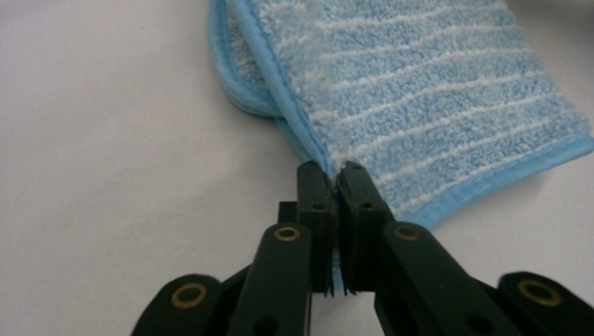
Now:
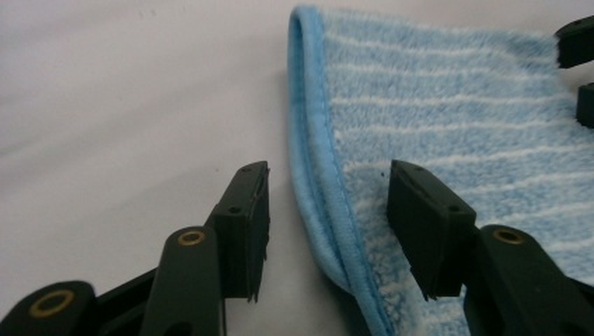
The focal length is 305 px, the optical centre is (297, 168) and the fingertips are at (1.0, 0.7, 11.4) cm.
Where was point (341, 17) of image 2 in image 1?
out of view
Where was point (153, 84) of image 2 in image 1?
out of view
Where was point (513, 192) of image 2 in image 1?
[408, 50]
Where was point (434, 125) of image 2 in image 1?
out of view
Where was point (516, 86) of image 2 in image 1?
out of view
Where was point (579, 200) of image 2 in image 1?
[476, 47]
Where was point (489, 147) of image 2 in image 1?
[389, 11]
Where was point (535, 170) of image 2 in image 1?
[432, 28]
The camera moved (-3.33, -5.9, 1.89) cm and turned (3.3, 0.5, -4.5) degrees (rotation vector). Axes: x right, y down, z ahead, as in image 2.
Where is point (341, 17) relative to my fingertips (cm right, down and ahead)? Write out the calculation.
In image 1: out of view, so can't triangulate
Depth by eye ≈ 12.7 cm
Right of the camera = (x - centre x) · depth / focal length = (341 - 297) · 12.7 / 305 = 1.8 cm
Down from the camera = (y - centre y) · depth / focal length = (17 - 168) · 12.7 / 305 = -6.3 cm
From the fingertips = (right, down, depth) - fingertips = (1.8, -6.3, 12.7) - (1.0, 0.7, 11.4) = (0.8, -7.0, 1.3) cm
Would the fingertips close on that exact spot? no
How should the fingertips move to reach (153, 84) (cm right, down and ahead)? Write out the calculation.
In image 1: out of view, so can't triangulate
Depth by eye ≈ 13.5 cm
Right of the camera = (x - centre x) · depth / focal length = (153 - 297) · 13.5 / 305 = -6.4 cm
Down from the camera = (y - centre y) · depth / focal length = (84 - 168) · 13.5 / 305 = -3.7 cm
From the fingertips = (right, down, depth) - fingertips = (-6.4, -3.7, 13.5) - (1.0, 0.7, 11.4) = (-7.4, -4.4, 2.1) cm
Would the fingertips close on that exact spot? no
